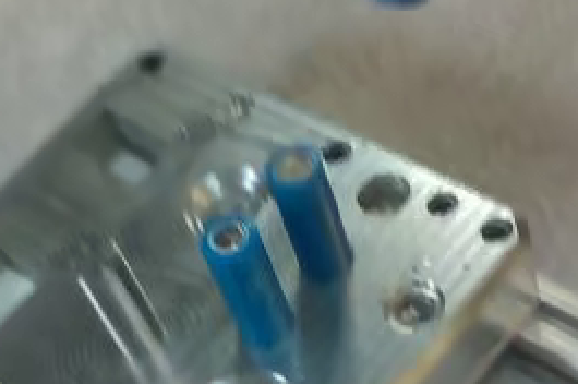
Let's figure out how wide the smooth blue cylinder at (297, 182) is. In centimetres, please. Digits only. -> 1.7
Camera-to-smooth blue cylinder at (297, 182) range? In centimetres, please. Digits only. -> 39.9
